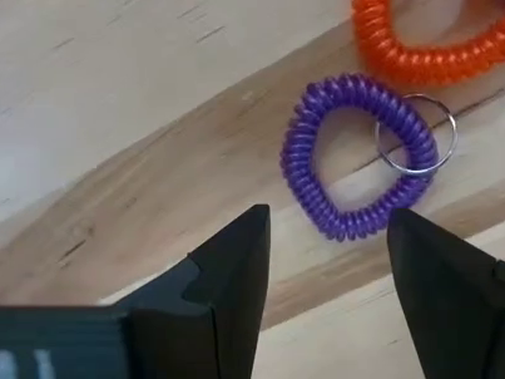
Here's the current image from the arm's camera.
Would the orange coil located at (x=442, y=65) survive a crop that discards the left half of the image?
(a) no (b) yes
(b)
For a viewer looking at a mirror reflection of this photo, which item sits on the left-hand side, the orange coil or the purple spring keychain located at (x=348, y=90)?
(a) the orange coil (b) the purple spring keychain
(a)
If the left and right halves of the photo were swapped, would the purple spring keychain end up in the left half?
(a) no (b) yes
(b)
